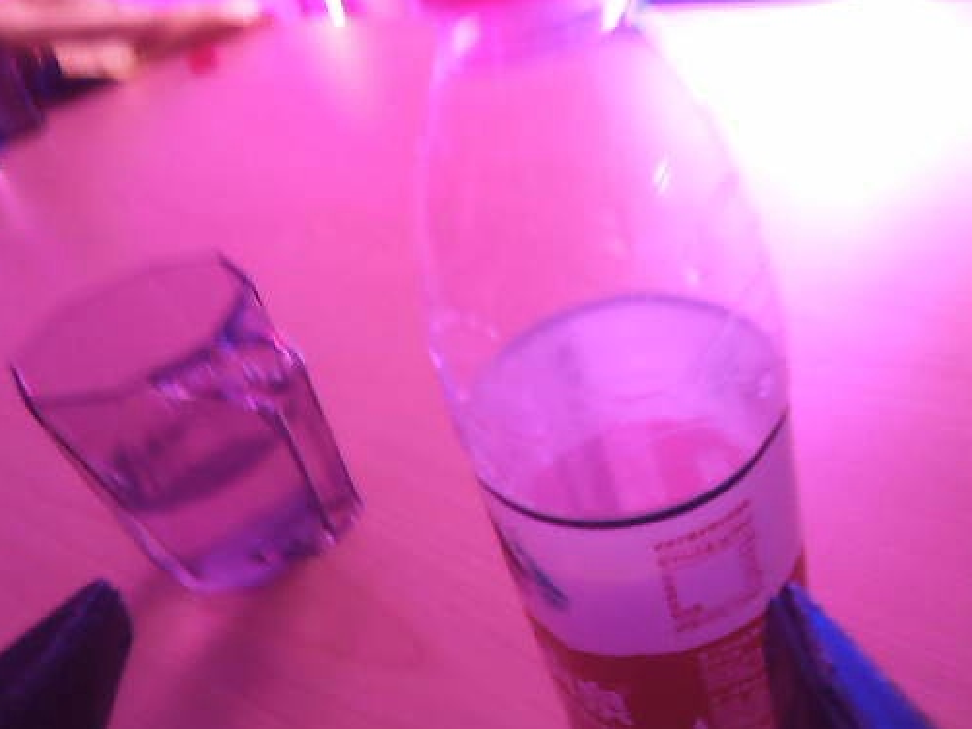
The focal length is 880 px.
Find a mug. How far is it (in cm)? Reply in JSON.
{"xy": [194, 421], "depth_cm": 27.7}
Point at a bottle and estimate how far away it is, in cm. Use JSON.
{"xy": [619, 390], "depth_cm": 14.8}
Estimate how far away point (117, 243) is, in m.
0.622
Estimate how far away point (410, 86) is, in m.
0.749
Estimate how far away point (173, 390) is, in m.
0.268
